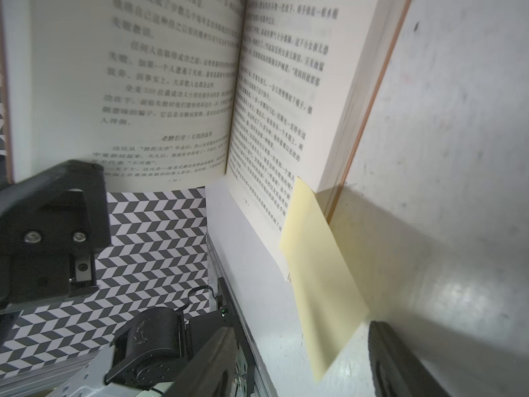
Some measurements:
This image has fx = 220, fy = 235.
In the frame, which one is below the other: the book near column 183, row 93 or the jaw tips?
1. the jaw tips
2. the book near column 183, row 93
1. the jaw tips

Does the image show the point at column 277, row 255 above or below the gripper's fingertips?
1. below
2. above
2. above

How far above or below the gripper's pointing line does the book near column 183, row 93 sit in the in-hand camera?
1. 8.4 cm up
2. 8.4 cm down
1. 8.4 cm up

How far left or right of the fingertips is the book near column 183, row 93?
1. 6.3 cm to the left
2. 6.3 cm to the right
1. 6.3 cm to the left

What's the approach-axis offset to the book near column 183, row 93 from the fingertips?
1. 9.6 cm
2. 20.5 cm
1. 9.6 cm

